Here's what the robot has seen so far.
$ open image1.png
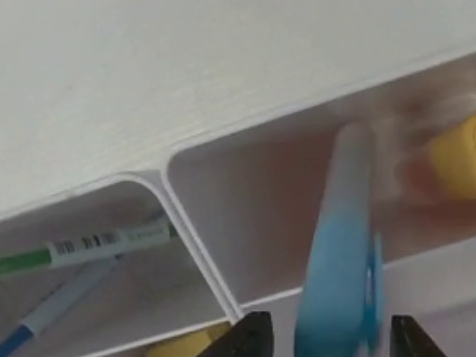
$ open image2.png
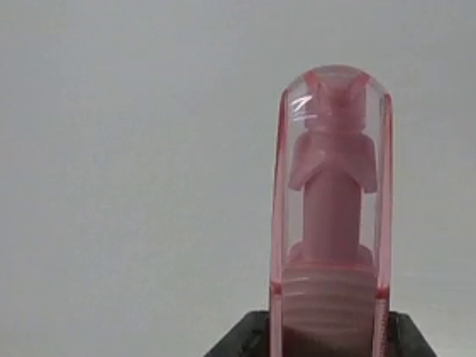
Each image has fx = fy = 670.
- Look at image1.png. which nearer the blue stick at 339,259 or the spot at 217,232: The blue stick at 339,259.
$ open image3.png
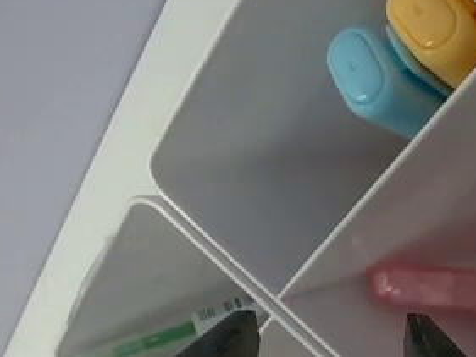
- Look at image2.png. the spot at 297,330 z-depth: 13 cm.
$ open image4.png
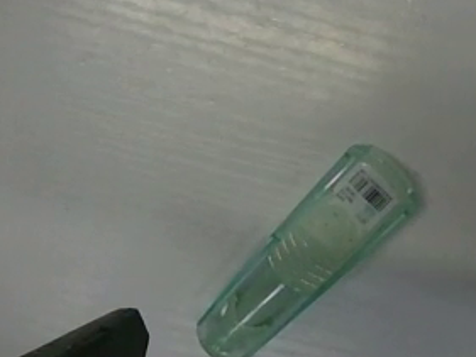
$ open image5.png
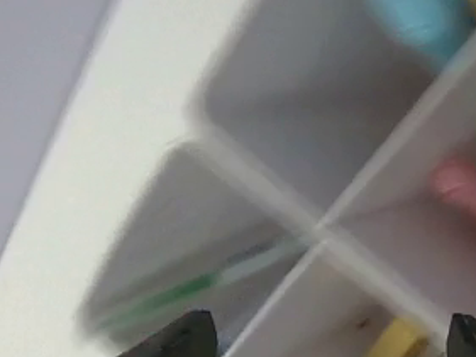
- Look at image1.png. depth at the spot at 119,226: 26 cm.
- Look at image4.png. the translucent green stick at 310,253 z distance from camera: 20 cm.
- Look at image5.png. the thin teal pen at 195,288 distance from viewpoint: 26 cm.
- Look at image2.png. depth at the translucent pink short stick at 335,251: 12 cm.
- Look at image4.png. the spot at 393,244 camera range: 21 cm.
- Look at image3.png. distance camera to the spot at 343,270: 18 cm.
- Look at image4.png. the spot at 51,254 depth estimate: 23 cm.
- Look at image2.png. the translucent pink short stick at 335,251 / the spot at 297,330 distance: 2 cm.
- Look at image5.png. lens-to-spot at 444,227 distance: 21 cm.
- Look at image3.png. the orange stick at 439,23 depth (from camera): 14 cm.
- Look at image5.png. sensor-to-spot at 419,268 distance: 20 cm.
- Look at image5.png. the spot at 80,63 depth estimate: 46 cm.
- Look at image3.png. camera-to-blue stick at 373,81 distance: 15 cm.
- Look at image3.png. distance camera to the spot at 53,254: 56 cm.
